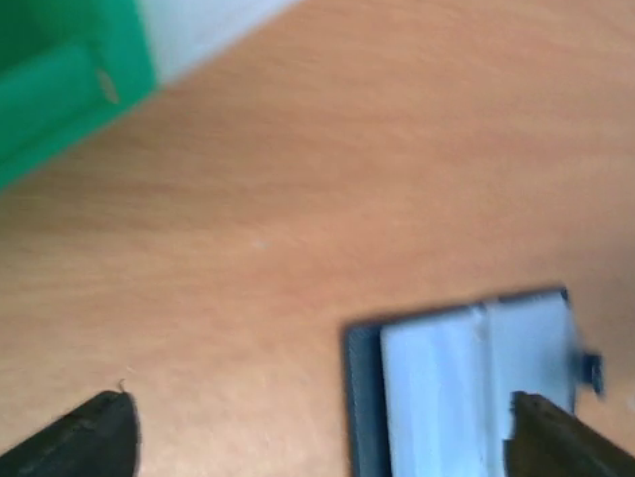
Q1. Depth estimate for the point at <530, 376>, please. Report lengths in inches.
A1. I'd say 11.1 in.

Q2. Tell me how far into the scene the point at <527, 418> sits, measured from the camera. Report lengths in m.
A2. Maybe 0.090 m.

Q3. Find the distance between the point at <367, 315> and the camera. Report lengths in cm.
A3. Roughly 24.3 cm from the viewpoint.

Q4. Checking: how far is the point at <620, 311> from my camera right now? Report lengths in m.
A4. Maybe 0.343 m.

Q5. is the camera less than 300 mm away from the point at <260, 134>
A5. yep

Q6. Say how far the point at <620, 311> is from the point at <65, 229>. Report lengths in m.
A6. Roughly 0.332 m in a straight line.

